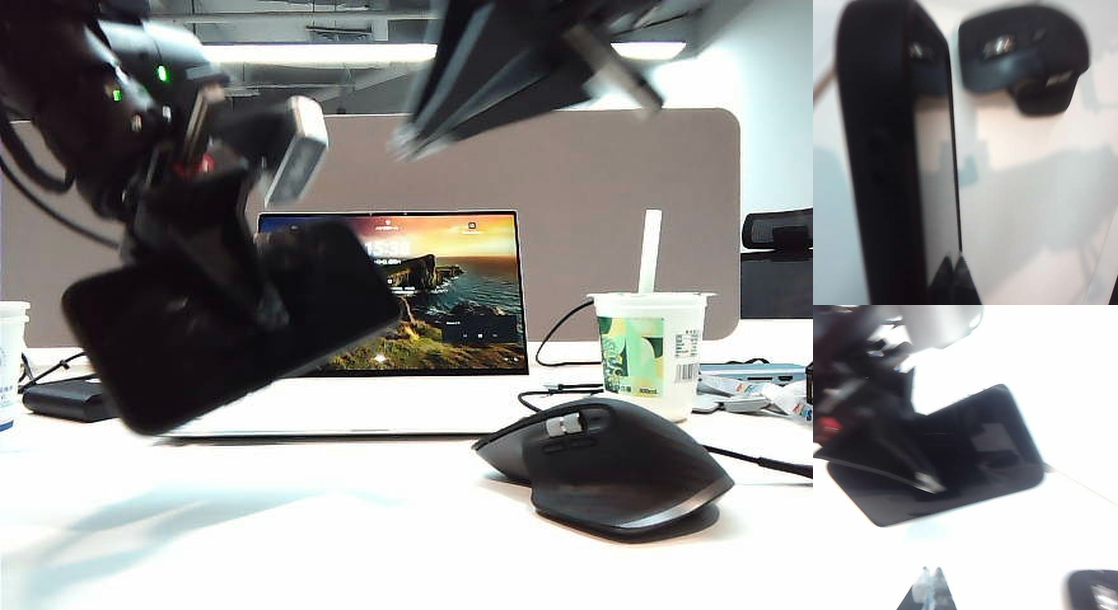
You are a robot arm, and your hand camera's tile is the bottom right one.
what depth is the spot at <944, 396> at
Measure in cm. A rough figure will do. Answer in JSON.

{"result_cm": 34}

quick q: the spot at <1093, 409> farther from cam than the spot at <880, 383>? Answer in JSON.

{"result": true}

What's the z-distance of the spot at <1007, 572> from the camera in cm? A rough figure will do. Answer in JSON.

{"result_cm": 25}

In this photo, does the spot at <818, 373> lie less than 20 centimeters from the point the shot was taken from? Answer in JSON.

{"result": true}

Depth of the spot at <1016, 335> from the viewer in cm? A rough figure will do. Answer in JSON.

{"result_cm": 34}

